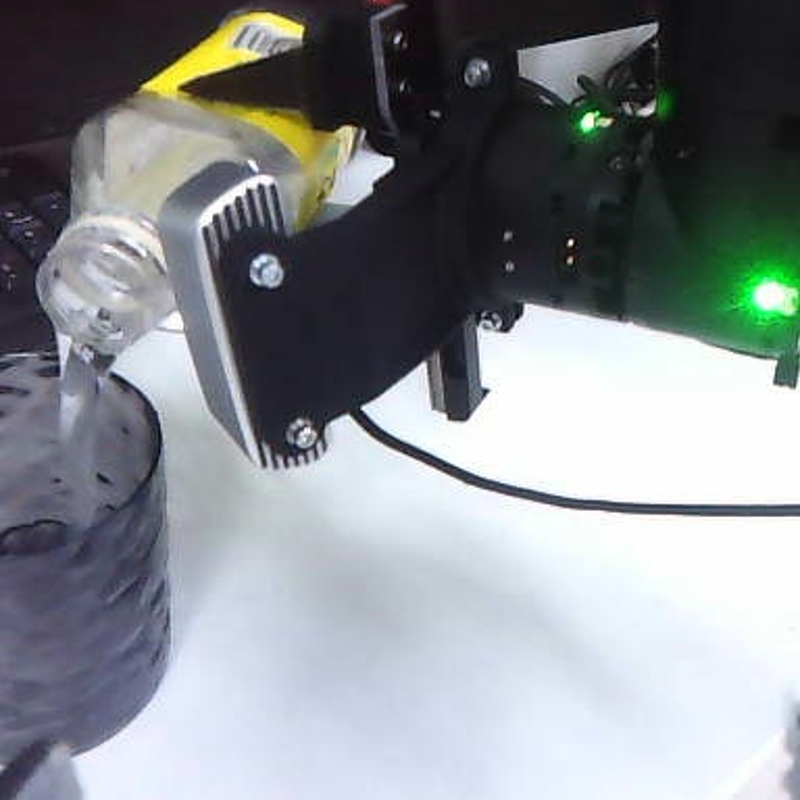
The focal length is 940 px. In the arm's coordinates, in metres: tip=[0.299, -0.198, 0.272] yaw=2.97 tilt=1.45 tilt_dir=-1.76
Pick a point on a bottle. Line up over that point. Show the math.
Bottle: at (178, 140)
Going straight down, the gripper lands: below the picture
Offset right in the picture ≈ -0.078 m
Offset up in the picture ≈ 0.180 m
Picture right, in the arm's axes = (cos(yaw), sin(yaw)) = (cos(2.97), sin(2.97)) = (-0.985, 0.171)
Picture up, in the arm's axes = (-sin(yaw), cos(yaw)) = (-0.171, -0.985)
Move = offset right × picture right + offset up × picture up = -0.078 × (-0.985, 0.171) + 0.180 × (-0.171, -0.985) = (0.046, -0.191) m
Target = tip + move = (0.299, -0.198) + (0.046, -0.191) = (0.345, -0.389) m
Length of the move = √(0.046² + (-0.191)²) = 0.196 m
Lined up before the move (within 0.02 m)? 0.196 ≥ 0.02, so no
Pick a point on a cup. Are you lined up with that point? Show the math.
Cup: at (11, 576)
Going straight down, the gripper lands: below the picture
Offset right in the picture ≈ -0.099 m
Offset up in the picture ≈ 0.101 m
Picture right, in the arm's axes = (cos(yaw), sin(yaw)) = (cos(2.97), sin(2.97)) = (-0.985, 0.171)
Picture up, in the arm's axes = (-sin(yaw), cos(yaw)) = (-0.171, -0.985)
Move = offset right × picture right + offset up × picture up = -0.099 × (-0.985, 0.171) + 0.101 × (-0.171, -0.985) = (0.080, -0.116) m
Target = tip + move = (0.299, -0.198) + (0.080, -0.116) = (0.379, -0.314) m
Length of the move = √(0.080² + (-0.116)²) = 0.141 m
Lined up (within 0.02 m)? 0.141 ≥ 0.02, so no
